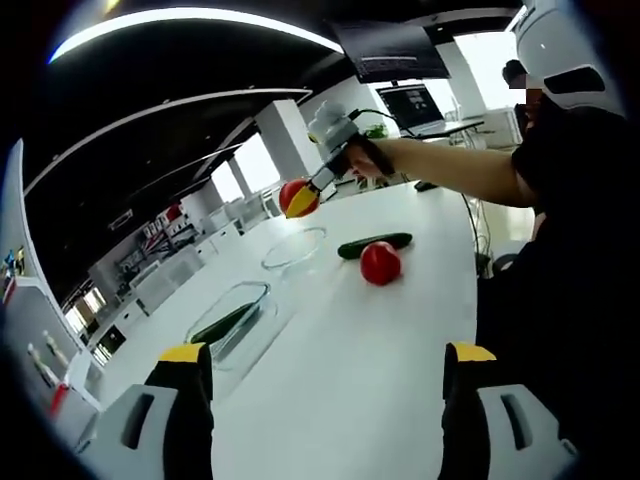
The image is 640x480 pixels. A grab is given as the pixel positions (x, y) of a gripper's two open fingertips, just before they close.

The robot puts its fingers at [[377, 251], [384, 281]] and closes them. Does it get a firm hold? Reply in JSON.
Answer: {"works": true}

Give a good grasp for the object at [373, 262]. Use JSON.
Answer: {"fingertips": [[356, 273], [403, 254]]}

